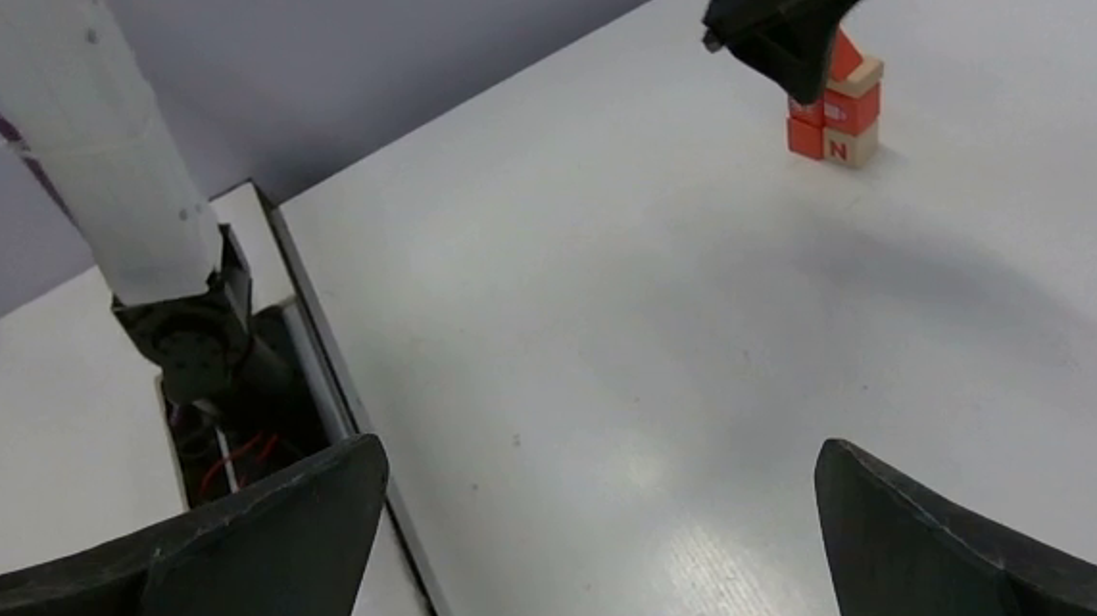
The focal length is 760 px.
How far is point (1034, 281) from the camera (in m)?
0.474
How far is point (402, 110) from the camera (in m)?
0.769
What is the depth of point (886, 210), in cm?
53.7
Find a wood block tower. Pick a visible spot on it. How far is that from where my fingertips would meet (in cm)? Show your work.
Where the fingertips would meet: at (596, 455), depth ≈ 14.9 cm
Wood block tower: at (832, 129), depth ≈ 55.3 cm
Ahead = object depth - fingertip depth = 55.3 - 14.9 = 40.4 cm
Right of the fingertips ≈ 15.8 cm
Down from the fingertips ≈ -18.8 cm
Distance = √(ahead² + right² + down²) = √(40.4² + 15.8² + (-18.8)²) = 47.3 cm
